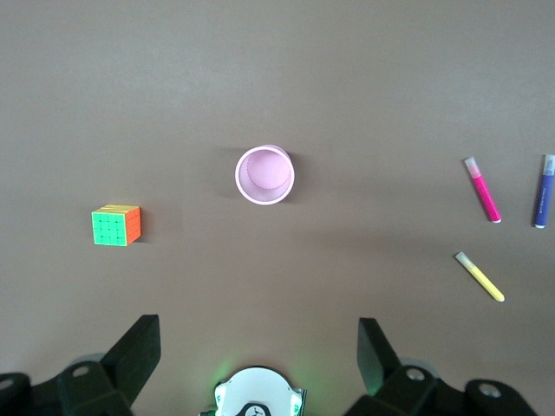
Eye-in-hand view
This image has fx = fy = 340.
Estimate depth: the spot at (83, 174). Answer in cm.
62.0cm
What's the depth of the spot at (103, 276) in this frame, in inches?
26.4in
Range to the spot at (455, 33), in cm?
53.6cm
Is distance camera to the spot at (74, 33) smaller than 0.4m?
no
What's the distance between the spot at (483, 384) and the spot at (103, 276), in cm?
71.1cm
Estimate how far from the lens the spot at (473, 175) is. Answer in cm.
58.8cm
